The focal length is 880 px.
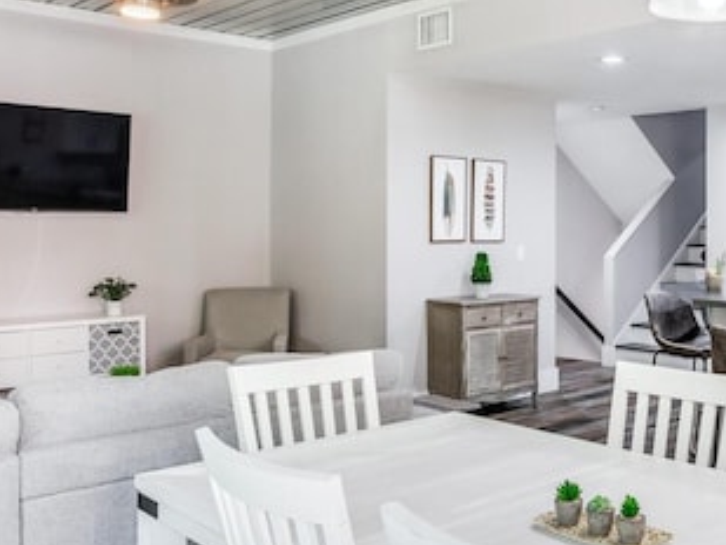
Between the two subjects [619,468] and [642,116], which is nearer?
[619,468]

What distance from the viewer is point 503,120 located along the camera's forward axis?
6.43 meters

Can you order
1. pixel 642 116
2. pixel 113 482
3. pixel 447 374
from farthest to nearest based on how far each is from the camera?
pixel 642 116 → pixel 447 374 → pixel 113 482

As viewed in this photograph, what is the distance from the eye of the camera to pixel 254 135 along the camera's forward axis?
6928 mm

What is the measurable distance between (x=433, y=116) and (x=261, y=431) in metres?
3.80

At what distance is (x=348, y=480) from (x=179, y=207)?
15.4 feet

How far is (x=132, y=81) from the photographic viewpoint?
6390 millimetres

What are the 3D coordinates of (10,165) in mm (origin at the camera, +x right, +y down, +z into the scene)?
(-2126, -661, 5829)

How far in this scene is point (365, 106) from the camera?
19.6ft

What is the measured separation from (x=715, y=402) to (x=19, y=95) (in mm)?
5077

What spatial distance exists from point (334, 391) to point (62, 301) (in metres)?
3.27

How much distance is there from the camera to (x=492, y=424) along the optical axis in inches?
106

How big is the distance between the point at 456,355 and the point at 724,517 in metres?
4.06

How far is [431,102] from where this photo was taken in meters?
5.98

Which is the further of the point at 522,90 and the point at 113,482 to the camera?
the point at 522,90

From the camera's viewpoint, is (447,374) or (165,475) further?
(447,374)

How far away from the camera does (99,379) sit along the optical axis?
118 inches

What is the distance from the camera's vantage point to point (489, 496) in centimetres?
199

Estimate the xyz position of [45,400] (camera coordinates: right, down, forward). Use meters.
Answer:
(-0.92, 0.38, 2.80)

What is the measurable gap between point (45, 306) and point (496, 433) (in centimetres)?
428

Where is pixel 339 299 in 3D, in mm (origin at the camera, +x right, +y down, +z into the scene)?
(-146, 189, 6289)

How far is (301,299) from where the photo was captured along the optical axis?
21.8 feet

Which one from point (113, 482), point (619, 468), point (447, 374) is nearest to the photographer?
point (619, 468)
